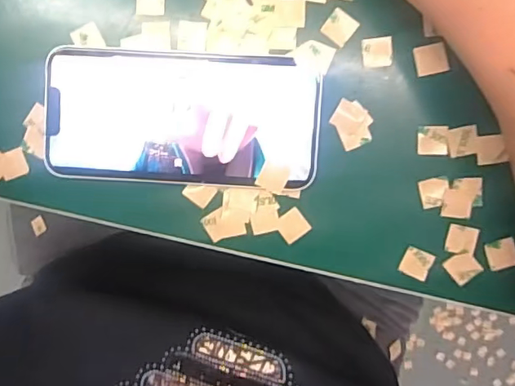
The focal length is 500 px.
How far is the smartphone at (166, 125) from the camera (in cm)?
26.8
